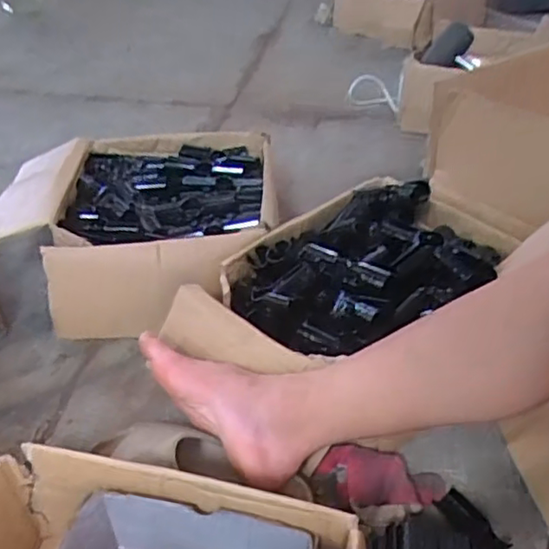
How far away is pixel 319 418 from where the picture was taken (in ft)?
2.016

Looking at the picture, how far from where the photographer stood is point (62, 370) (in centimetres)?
81.5

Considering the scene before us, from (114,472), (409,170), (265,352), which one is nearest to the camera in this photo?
(114,472)

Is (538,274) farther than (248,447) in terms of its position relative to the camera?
No

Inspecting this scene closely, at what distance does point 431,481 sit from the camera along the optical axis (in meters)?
0.682

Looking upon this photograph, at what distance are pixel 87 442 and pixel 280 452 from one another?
0.837 feet

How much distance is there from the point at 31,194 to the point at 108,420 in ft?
1.316

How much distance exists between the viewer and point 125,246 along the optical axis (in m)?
0.838

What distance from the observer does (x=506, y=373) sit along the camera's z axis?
0.560 metres

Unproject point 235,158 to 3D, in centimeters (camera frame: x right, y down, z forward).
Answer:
(-6.8, -18.8, 108.2)

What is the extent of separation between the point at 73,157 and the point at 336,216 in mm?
484

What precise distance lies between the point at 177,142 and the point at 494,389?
29.08 inches

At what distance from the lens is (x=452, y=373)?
57.7 cm

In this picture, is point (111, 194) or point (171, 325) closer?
point (171, 325)

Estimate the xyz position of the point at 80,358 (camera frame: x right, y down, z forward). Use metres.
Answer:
(-0.267, 0.115, 0.838)

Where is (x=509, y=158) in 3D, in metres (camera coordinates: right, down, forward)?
(0.336, -0.161, 0.962)

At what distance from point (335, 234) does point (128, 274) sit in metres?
0.276

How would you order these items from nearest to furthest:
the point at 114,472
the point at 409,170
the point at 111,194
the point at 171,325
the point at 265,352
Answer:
the point at 114,472 < the point at 265,352 < the point at 171,325 < the point at 111,194 < the point at 409,170

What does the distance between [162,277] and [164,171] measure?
0.278m

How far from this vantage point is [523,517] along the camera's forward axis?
65.6 cm

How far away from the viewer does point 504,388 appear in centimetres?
56.6

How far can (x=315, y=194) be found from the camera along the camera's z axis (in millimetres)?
1269

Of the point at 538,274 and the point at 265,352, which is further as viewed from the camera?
the point at 265,352
